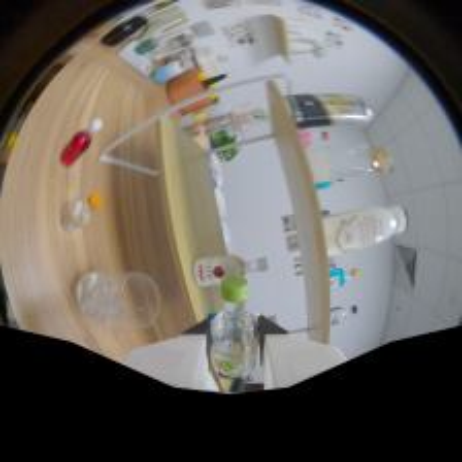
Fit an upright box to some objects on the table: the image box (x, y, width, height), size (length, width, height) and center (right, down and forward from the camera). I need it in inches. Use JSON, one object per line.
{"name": "clear glass cup", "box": [76, 272, 85, 56], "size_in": [2.6, 2.5, 5.4], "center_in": [-6.2, 3.3, 6.9]}

